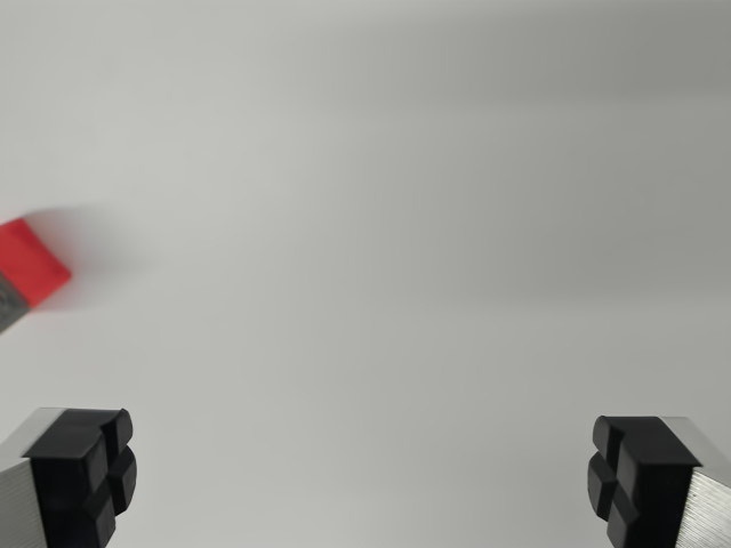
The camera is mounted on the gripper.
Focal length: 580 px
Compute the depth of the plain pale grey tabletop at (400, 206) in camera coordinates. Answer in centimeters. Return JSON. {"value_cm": 39.5}
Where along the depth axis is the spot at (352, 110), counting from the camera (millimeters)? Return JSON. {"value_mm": 375}
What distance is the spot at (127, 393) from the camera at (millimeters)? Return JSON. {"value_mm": 446}
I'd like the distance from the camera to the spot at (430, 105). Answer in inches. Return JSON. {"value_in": 14.7}
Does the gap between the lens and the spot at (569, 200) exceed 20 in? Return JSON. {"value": false}
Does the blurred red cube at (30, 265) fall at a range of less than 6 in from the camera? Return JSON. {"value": false}
